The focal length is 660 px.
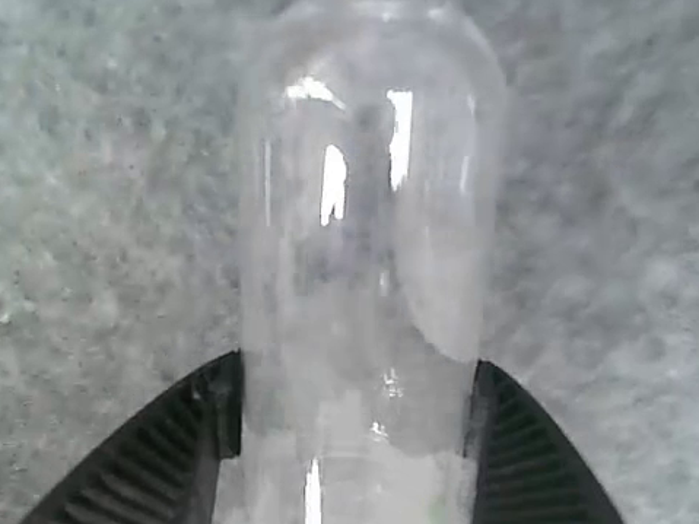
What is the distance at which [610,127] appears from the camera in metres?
0.14

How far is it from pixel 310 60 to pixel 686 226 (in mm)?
93

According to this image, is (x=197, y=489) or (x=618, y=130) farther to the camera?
(x=618, y=130)

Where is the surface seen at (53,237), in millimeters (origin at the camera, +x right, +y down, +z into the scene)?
(-67, -6, 147)

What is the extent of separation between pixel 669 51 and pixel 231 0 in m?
0.09

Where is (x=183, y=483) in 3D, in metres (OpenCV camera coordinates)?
(-0.025, 0.033, 0.097)

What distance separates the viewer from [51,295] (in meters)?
0.15

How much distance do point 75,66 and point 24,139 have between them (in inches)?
0.79

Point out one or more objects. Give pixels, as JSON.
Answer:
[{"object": "clear bottle", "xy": [365, 260]}]

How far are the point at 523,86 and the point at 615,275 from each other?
49 millimetres

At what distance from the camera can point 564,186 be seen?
0.474ft

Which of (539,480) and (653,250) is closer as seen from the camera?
(539,480)

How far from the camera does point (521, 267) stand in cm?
15.2

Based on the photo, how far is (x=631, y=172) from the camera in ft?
0.47

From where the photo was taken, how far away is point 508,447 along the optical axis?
0.11 metres

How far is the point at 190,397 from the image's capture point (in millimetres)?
115

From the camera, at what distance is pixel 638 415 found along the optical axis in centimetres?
16.9
